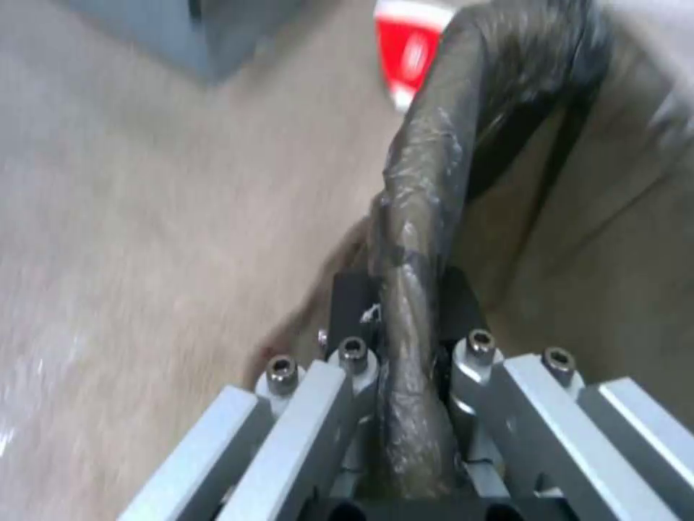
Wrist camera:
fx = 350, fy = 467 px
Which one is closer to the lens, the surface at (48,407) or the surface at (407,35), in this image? surface at (48,407)
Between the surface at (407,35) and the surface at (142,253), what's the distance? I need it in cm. 44.0
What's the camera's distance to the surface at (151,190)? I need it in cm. 45.8
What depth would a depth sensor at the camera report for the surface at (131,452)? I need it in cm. 31.7
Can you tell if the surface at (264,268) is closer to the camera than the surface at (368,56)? Yes.
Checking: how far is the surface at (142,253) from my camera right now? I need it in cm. 41.3
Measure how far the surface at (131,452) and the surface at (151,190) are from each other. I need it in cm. 25.0
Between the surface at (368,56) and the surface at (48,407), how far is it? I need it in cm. 61.8
